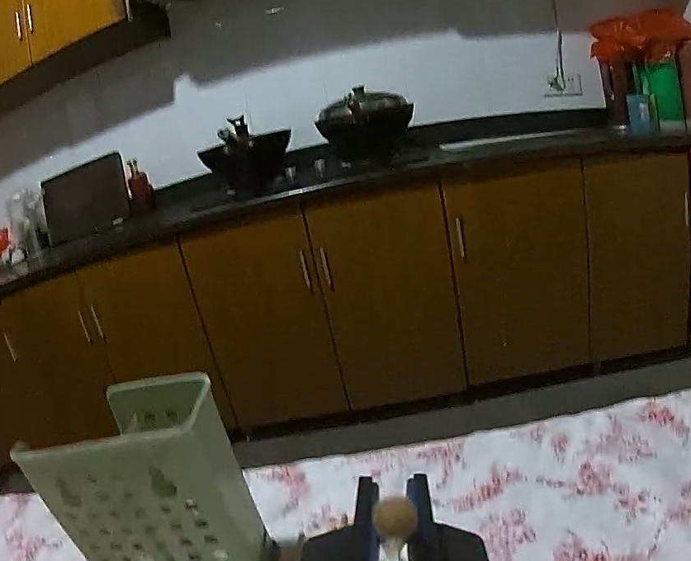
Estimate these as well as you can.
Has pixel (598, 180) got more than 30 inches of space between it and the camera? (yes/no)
yes
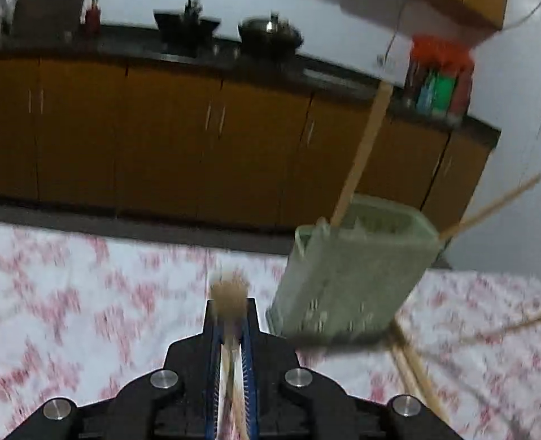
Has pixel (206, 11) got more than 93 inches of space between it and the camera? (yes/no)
no
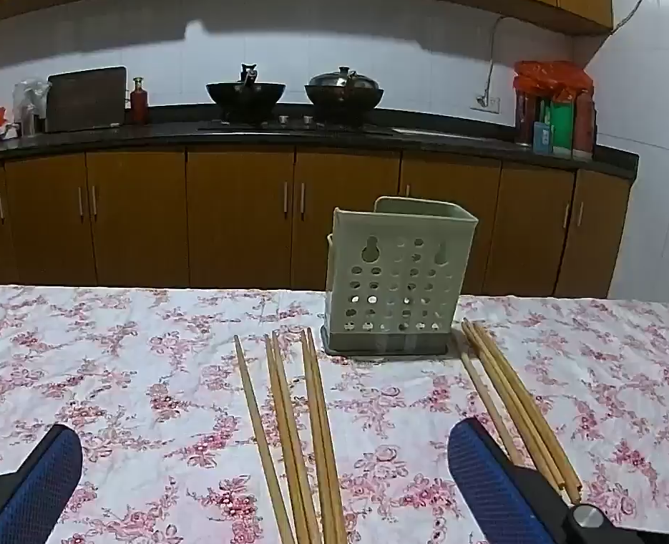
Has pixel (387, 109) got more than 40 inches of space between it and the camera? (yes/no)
yes
